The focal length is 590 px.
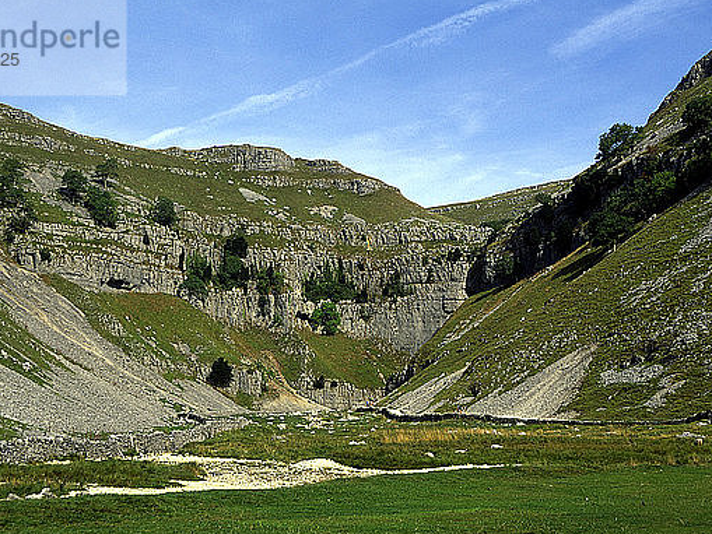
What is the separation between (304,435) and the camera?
235 ft

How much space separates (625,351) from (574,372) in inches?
272

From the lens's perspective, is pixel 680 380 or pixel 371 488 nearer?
pixel 371 488

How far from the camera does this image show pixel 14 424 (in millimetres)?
56774

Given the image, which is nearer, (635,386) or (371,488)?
(371,488)

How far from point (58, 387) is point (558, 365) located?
66.5 m

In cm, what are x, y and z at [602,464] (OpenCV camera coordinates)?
(1607, 1294, 3921)

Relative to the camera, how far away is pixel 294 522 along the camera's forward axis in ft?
78.5

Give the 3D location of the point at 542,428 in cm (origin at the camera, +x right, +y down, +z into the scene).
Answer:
(1993, 1735, 6417)

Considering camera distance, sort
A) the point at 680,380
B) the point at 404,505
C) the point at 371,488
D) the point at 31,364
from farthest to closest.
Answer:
1. the point at 31,364
2. the point at 680,380
3. the point at 371,488
4. the point at 404,505

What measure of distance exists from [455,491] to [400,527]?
1093 cm

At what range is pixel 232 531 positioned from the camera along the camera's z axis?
2150cm

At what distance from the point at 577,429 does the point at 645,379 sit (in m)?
13.9

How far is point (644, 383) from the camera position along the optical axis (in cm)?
6704

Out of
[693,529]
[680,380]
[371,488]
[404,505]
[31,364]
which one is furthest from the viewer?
[31,364]

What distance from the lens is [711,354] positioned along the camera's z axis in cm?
6369

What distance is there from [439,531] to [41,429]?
52.5 meters

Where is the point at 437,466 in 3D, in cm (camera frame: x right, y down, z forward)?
(601, 1482, 4418)

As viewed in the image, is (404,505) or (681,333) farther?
(681,333)

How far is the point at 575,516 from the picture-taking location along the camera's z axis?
22.5 m

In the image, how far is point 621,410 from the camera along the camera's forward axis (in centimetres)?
6482

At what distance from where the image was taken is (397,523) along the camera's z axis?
74.3 feet

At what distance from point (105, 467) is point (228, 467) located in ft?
29.8
